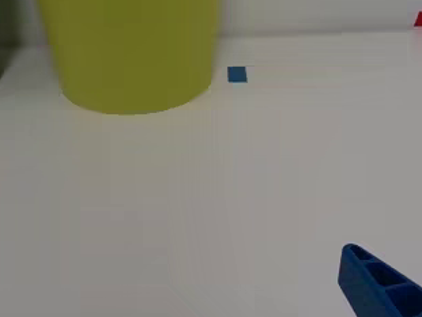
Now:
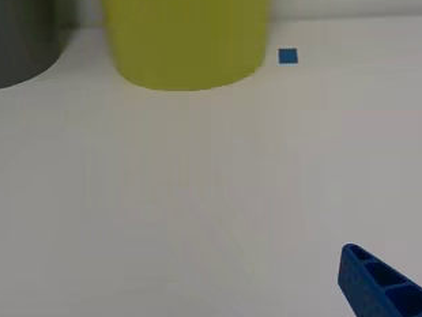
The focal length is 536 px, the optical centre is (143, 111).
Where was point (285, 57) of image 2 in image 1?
[234, 76]
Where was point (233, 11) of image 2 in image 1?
[182, 30]
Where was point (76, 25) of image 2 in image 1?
[17, 44]
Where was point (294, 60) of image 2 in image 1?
[244, 78]
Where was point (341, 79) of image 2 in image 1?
[290, 97]
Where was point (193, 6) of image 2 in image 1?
[142, 25]
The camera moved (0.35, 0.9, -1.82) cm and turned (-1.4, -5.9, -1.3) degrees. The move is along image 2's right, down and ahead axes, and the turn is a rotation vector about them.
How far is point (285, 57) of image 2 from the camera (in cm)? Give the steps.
Match in image 1: (234, 76)
Lens distortion: small
With the camera's turn undone = (234, 76) rotated by (1.4, 5.9, 1.3) degrees = (293, 65)
Disparity in x = 293 − 285 = 8 px, too small to triangulate
Depth by eye ≈ 55.9 cm
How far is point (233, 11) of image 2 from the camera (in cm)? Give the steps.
Match in image 1: (182, 30)
Lens distortion: small
With the camera's turn undone = (182, 30) rotated by (1.4, 5.9, 1.3) degrees = (240, 17)
Disparity in x = 240 − 233 = 7 px, too small to triangulate
Depth by eye ≈ 47.5 cm
